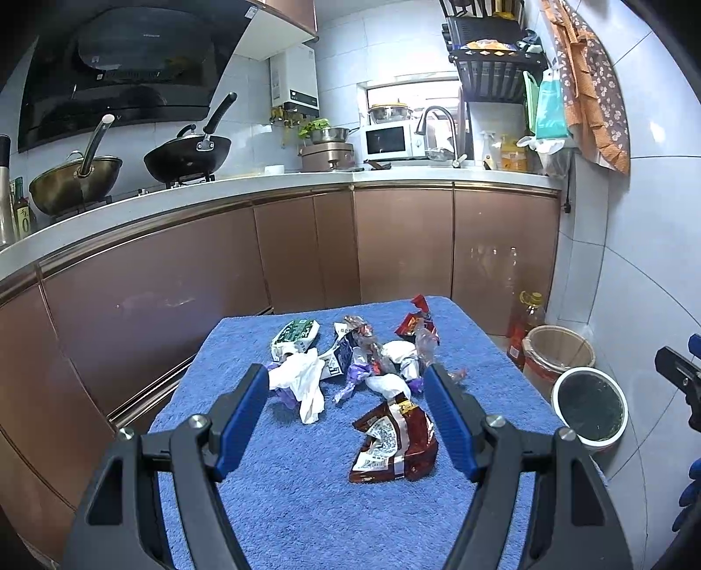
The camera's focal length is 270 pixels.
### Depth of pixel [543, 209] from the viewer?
About 0.795 metres.

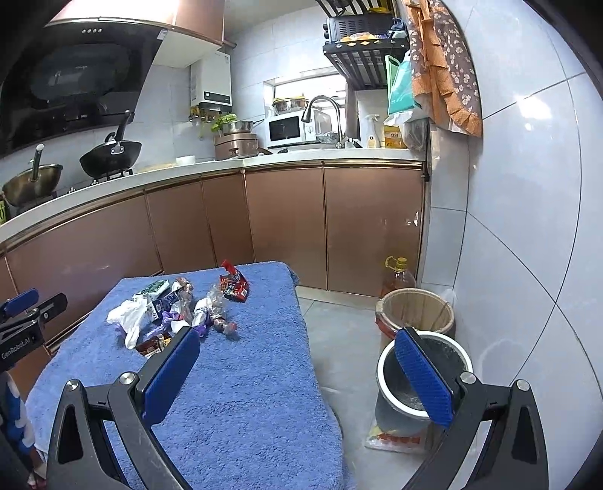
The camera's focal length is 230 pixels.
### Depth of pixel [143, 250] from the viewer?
About 0.711 metres.

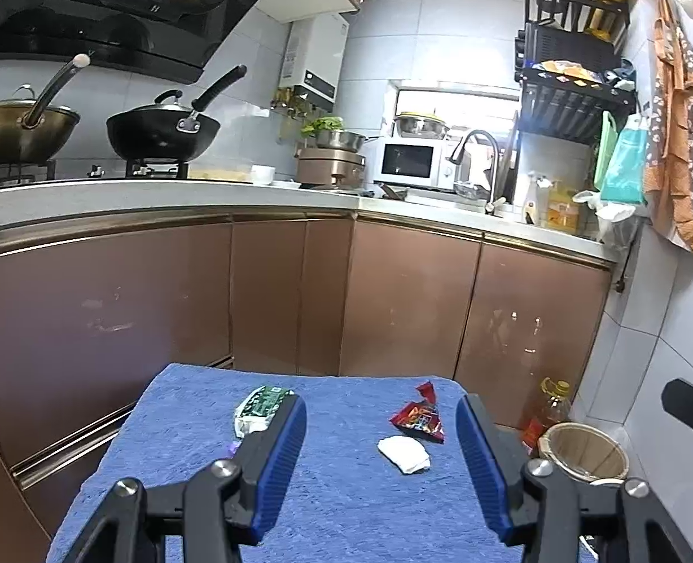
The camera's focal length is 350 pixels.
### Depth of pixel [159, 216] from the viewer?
About 0.521 metres.

